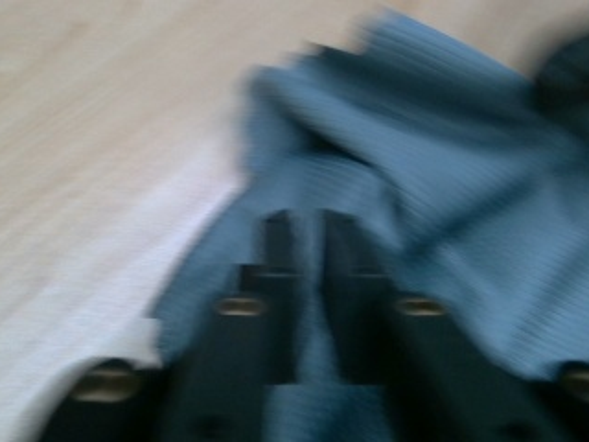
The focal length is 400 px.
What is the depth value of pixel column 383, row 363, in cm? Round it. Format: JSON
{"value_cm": 7}

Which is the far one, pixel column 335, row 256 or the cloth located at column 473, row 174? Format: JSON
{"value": "cloth located at column 473, row 174"}

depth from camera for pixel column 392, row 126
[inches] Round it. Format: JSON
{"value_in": 6}

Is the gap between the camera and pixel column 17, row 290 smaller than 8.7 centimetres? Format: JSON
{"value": false}

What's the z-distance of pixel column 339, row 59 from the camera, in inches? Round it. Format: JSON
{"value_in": 6}

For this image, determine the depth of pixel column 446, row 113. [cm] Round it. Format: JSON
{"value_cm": 15}

